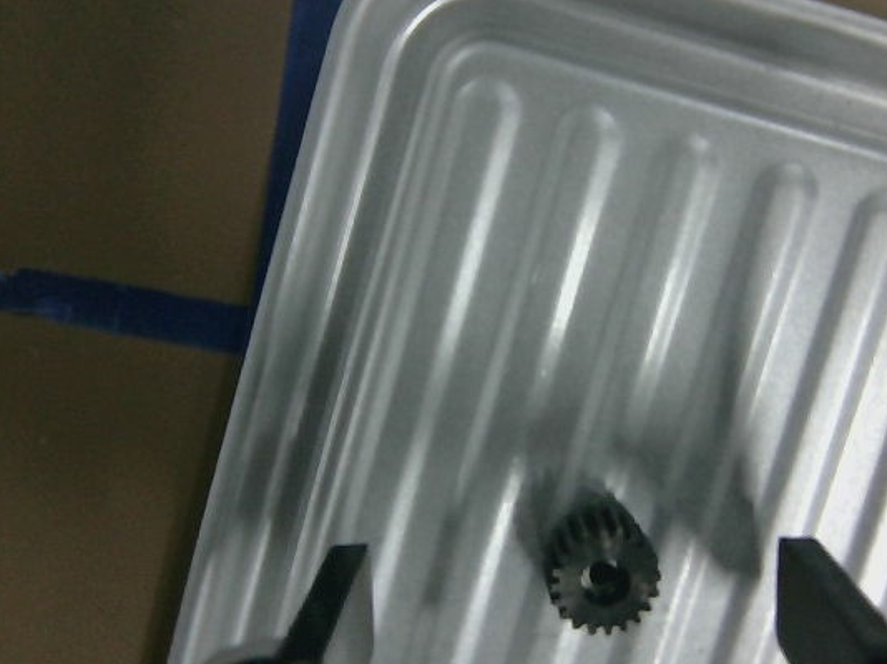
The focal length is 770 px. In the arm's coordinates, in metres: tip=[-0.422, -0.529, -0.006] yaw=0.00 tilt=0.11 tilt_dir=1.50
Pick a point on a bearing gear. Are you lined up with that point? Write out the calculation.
Bearing gear: pixel (603, 573)
Spot straight below the gripper: (570, 568)
Gap right in the image ≈ 0.006 m
Gap up in the image ≈ 0.002 m
Image right, in the arm's axes = (cos(yaw), sin(yaw)) = (cos(0.00), sin(0.00)) = (1.000, 0.000)
Image up, in the arm's axes = (-sin(yaw), cos(yaw)) = (0.000, 1.000)
Move = gap right × image right + gap up × image up = 0.006 × (1.000, 0.000) + 0.002 × (0.000, 1.000) = (0.006, 0.002) m
Goal = tip + move = (-0.422, -0.529) + (0.006, 0.002) = (-0.416, -0.527) m
Distance to move = √(0.006² + 0.002²) = 0.006 m
Lined up (within 0.02 m)? 0.006 < 0.02, so yes
